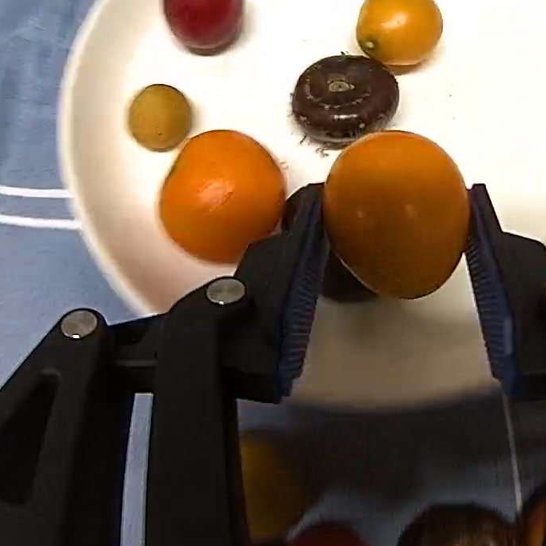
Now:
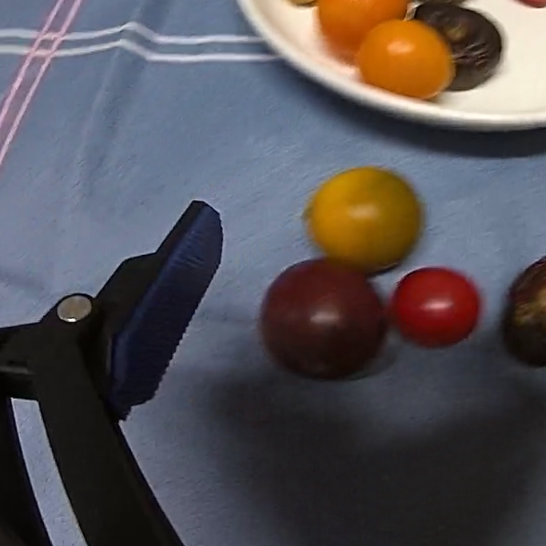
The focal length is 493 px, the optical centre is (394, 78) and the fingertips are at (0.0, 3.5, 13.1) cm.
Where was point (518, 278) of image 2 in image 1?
[417, 536]
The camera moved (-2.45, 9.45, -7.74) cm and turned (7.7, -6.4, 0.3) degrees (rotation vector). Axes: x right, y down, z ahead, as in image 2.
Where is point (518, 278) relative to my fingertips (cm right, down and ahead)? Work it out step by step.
In image 1: (417, 536)
Lens distortion: too large to triangulate
Depth ≈ 16.6 cm
Right of the camera ≈ 4.5 cm
Down from the camera ≈ 7.3 cm
Offset = (right, down, depth) − fingertips = (4.5, 7.3, 16.6) − (0.0, 3.5, 13.1) = (4.5, 3.8, 3.5) cm
Between the fingers? no
